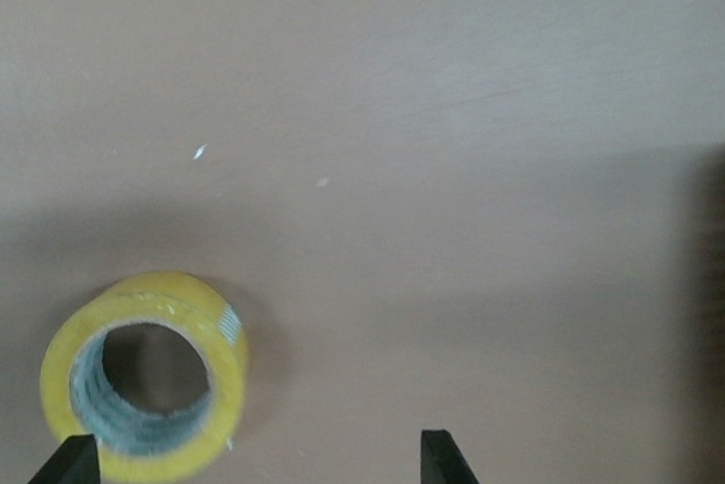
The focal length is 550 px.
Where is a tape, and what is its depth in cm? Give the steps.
Pixel: (147, 446)
Opposite edges: (74, 316), (229, 438)
Size in pixels = √((229 − 74)² + (438 − 316)²) = 197 px
Actual size ≈ 10.4 cm
Depth = focal length × actual size / size in pixels = 550 × 10.4 / 197 = 29.0 cm
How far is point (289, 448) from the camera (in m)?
0.345
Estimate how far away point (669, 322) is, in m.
0.333
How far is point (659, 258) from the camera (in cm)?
32.7
